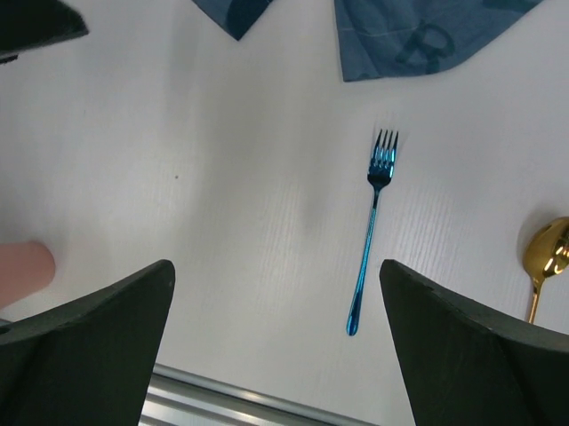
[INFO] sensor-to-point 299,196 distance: 0.365 m
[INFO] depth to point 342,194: 0.358 m
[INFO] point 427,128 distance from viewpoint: 0.339 m
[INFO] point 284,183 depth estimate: 0.366 m
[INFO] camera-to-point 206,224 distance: 0.384 m
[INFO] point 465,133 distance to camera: 0.334 m
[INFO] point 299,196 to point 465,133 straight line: 0.173 m
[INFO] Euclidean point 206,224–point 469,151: 0.279 m
